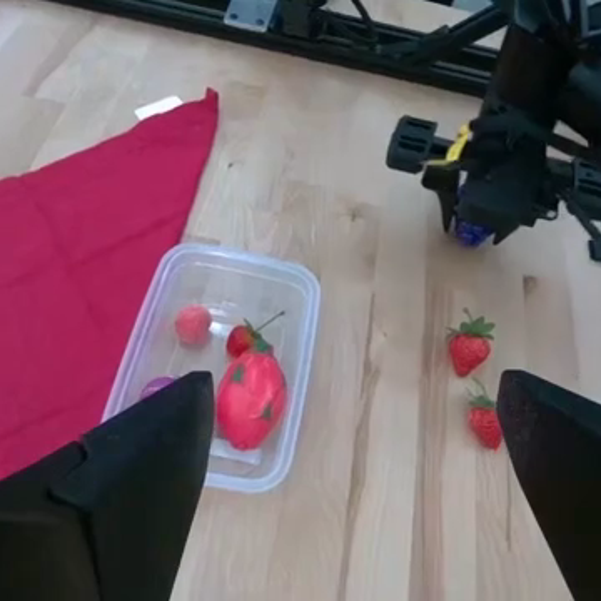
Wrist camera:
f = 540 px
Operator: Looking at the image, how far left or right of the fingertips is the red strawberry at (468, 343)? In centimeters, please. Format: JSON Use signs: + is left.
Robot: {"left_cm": -11.4}
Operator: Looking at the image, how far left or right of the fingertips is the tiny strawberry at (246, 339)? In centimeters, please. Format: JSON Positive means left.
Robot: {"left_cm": 5.9}
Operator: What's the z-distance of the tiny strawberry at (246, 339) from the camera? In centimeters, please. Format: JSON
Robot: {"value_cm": 40.0}
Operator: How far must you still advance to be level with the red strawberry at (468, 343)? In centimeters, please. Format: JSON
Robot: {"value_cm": 30.1}
